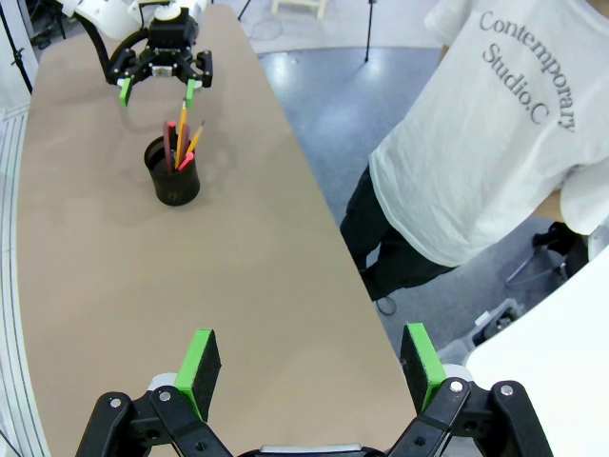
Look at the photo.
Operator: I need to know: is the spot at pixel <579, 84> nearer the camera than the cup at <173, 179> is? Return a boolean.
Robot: true
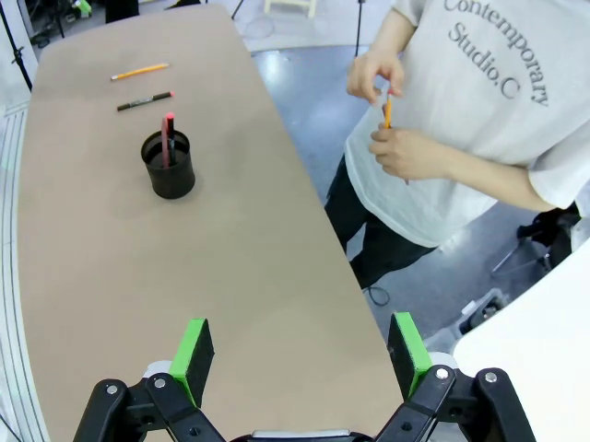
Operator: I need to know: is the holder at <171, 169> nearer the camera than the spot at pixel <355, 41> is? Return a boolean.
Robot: true
